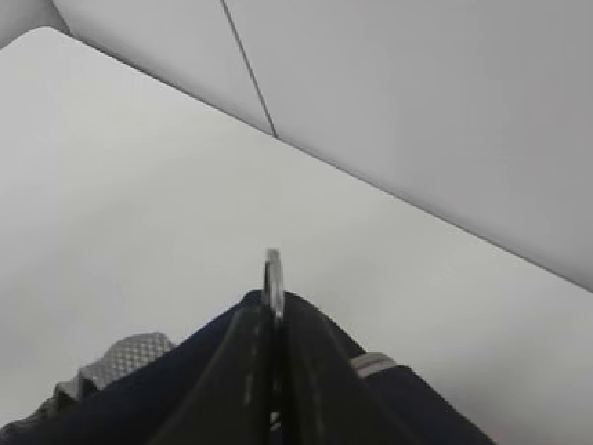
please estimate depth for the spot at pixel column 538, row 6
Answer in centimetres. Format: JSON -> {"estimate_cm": 25.3}
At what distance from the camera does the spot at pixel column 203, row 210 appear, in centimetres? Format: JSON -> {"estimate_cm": 48.8}
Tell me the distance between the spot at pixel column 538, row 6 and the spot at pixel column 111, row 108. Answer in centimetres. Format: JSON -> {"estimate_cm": 44.8}
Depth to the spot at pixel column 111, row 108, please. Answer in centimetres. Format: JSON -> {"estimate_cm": 61.7}
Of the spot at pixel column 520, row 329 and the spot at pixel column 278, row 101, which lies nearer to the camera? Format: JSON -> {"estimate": "spot at pixel column 520, row 329"}
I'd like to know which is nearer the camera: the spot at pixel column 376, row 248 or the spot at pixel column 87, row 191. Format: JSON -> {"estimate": "spot at pixel column 376, row 248"}
